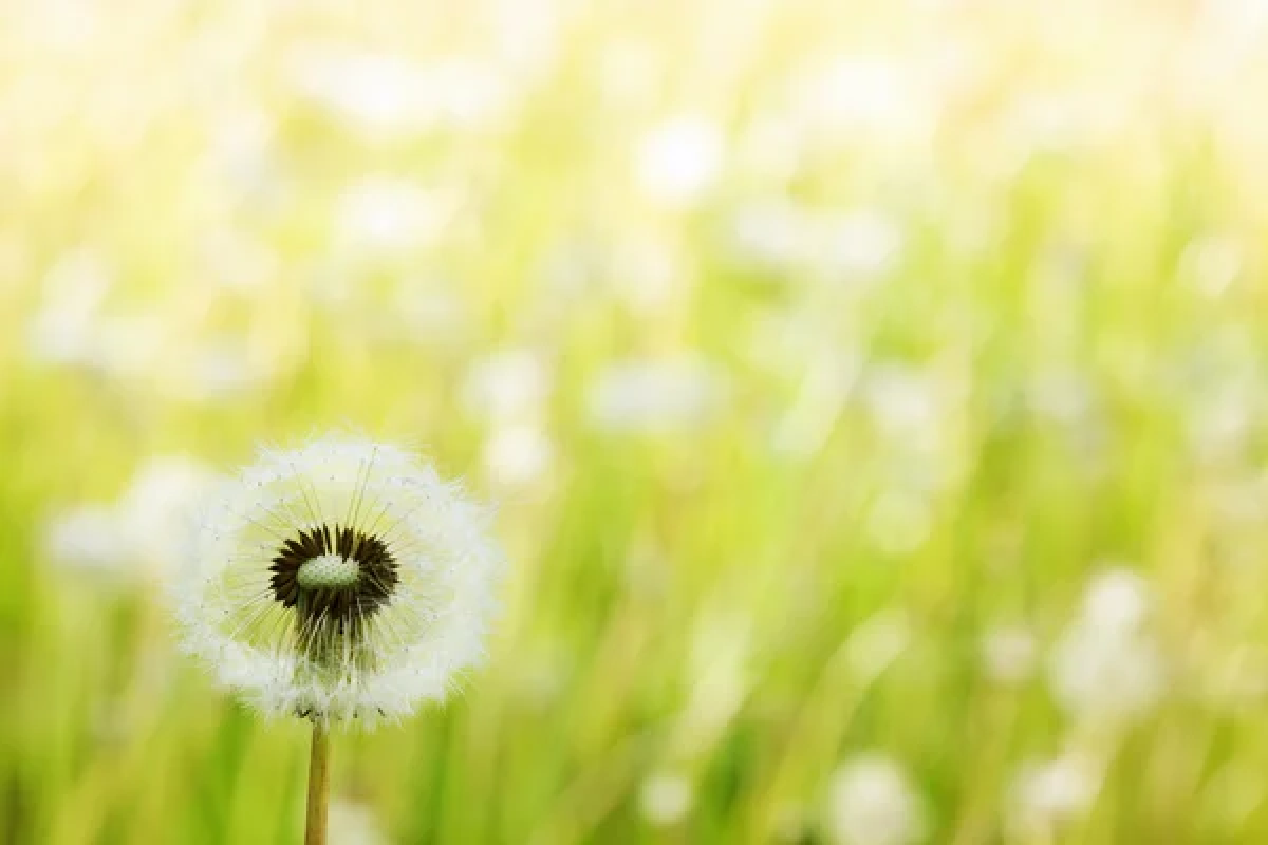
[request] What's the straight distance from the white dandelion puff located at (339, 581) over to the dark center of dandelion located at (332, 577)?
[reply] 1 millimeter or so.
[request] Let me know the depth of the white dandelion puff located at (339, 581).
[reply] It's roughly 322 millimeters from the lens.
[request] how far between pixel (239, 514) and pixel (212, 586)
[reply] About 15 millimeters.
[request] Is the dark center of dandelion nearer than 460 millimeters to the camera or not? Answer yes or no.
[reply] Yes
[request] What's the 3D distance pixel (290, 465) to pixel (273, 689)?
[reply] ~36 millimeters
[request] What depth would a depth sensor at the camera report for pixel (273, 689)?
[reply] The depth is 334 millimeters.
